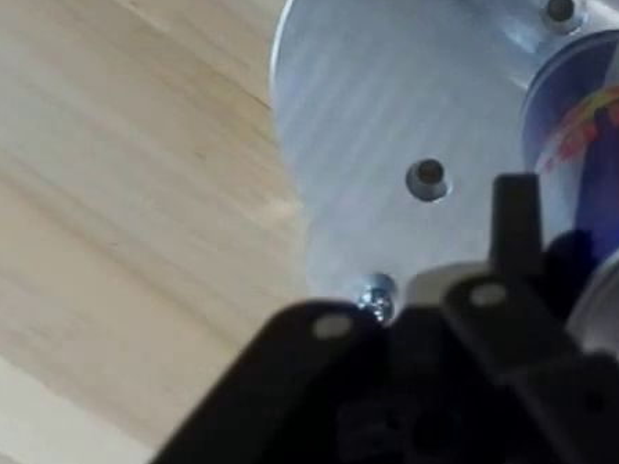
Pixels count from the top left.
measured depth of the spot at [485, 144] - 334 mm
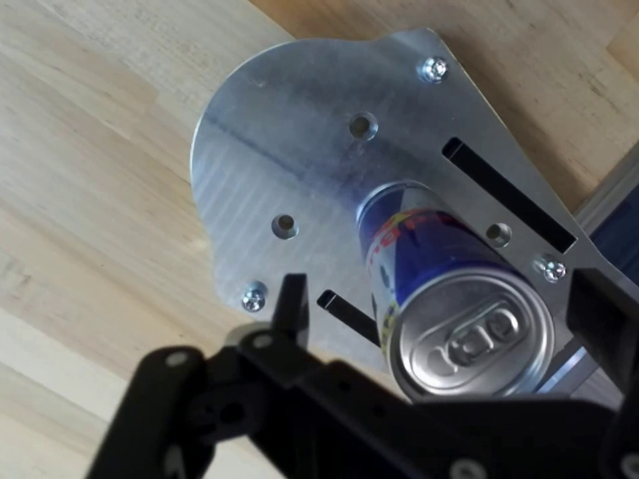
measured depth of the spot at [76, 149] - 271 mm
